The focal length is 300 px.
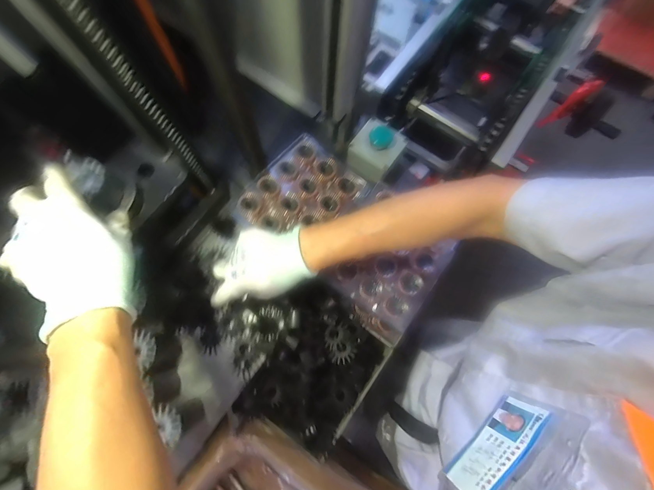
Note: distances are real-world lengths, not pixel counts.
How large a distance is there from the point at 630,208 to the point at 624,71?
2.013 meters

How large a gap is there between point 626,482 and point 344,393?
35.3 centimetres

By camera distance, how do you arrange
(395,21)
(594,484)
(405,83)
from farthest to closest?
1. (395,21)
2. (405,83)
3. (594,484)

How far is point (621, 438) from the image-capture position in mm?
176

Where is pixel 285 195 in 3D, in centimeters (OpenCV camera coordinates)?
(-6.8, -8.2, 49.4)

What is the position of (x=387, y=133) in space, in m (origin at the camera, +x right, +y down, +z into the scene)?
(0.102, -0.187, 0.501)

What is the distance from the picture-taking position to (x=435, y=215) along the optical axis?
1.058 feet

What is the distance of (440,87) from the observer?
0.772 metres

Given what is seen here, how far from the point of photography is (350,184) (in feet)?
1.622

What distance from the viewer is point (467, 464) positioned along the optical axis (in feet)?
0.794

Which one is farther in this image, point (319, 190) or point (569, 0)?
point (569, 0)

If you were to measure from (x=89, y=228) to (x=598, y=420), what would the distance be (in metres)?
0.415

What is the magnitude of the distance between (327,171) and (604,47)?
173.8 centimetres

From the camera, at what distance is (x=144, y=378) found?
387mm

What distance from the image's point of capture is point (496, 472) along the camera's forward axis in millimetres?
216

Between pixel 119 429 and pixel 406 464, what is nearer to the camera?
pixel 119 429

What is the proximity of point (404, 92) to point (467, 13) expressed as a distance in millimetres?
234

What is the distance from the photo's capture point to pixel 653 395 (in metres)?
0.184

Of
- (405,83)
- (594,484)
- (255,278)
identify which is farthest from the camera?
(405,83)

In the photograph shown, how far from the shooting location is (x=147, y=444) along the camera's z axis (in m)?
0.194

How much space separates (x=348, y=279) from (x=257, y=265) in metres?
0.169

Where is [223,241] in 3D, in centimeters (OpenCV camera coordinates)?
(-18.0, -0.6, 52.1)

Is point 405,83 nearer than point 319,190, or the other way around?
point 319,190
